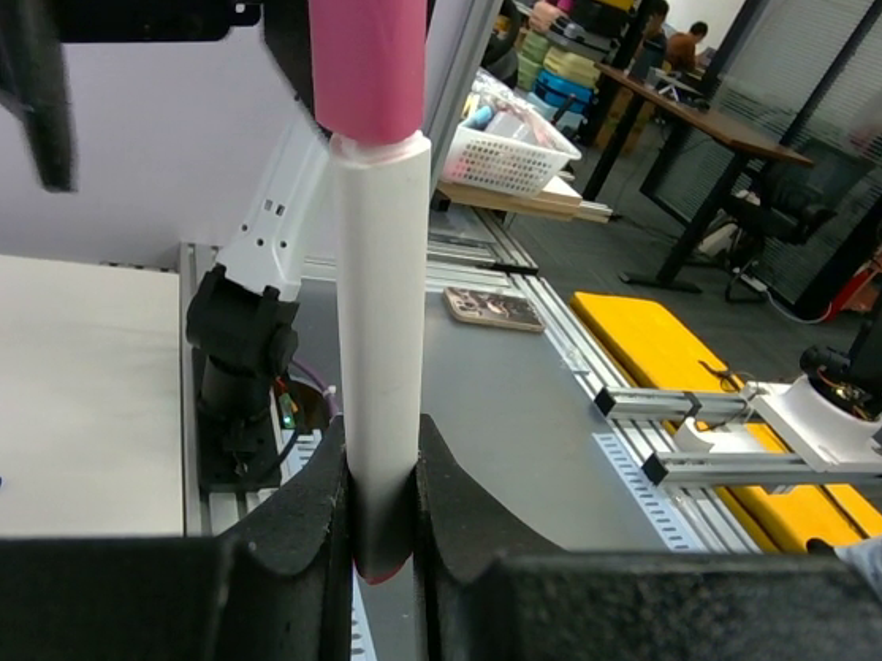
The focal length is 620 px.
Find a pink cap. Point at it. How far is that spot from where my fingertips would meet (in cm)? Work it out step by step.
Where the fingertips would meet: at (382, 429), depth ~ 14.9 cm
Pink cap: at (368, 11), depth ~ 6.7 cm
Forward = object depth - fingertip depth = 6.7 - 14.9 = -8.2 cm
Right of the fingertips ~ -0.1 cm
Down from the fingertips ~ -5.5 cm
Distance = sqrt(forward**2 + right**2 + down**2) = sqrt((-8.2)**2 + (-0.1)**2 + (-5.5)**2) = 9.9 cm
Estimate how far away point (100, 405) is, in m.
0.56
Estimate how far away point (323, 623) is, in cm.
6.9
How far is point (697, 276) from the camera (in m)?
3.92
